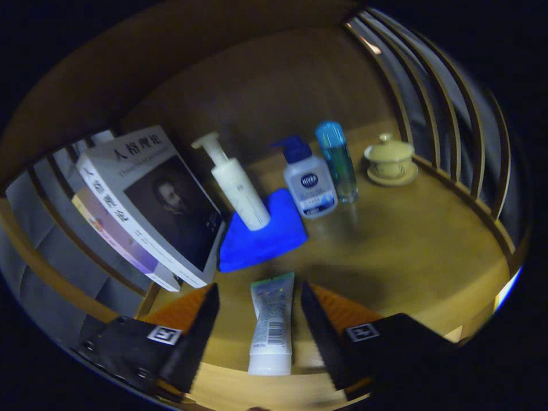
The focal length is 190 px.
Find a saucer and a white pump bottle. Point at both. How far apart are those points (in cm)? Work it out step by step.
Saucer: pixel (392, 181), depth: about 23.0 cm
White pump bottle: pixel (237, 183), depth: about 24.8 cm
Offset across the image: about 23.0 cm
Depth offset = 24.8 - 23.0 = 1.8 cm
Distance = sqrt(offset across the image^2 + depth offset^2) = sqrt(23.0^2 + 1.8^2) = 23.1 cm
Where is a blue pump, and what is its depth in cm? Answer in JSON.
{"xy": [311, 183], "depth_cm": 22.8}
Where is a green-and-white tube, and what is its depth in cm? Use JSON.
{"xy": [271, 325], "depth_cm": 14.9}
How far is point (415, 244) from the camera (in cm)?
15.7
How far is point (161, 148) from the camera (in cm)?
24.5
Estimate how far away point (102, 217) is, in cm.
18.1
